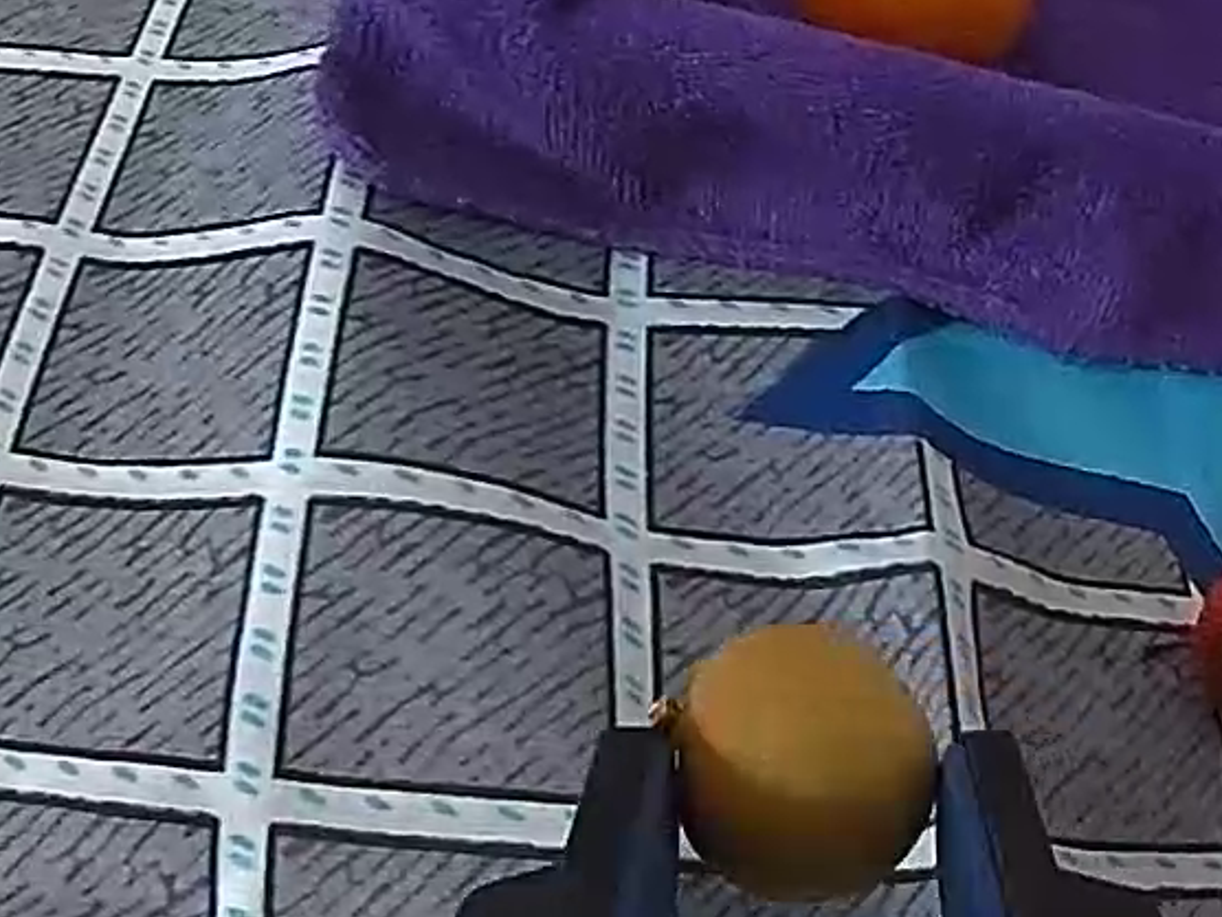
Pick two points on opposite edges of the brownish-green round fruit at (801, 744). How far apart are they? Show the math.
True size: about 2.5 cm
Edges: (779, 624), (829, 895)
Apparent size = sqrt((829 - 779)^2 + (895 - 624)^2) = 276 px
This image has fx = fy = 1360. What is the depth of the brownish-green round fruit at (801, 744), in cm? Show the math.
Depth = focal length * true size / apparent size = 1360 * 2.5 / 276 = 12.3 cm
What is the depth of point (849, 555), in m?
0.170
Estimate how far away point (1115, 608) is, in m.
0.180
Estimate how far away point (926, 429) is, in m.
0.184
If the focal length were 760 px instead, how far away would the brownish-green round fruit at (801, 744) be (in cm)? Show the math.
Depth = focal length * true size / apparent size = 760 * 2.5 / 276 = 6.9 cm
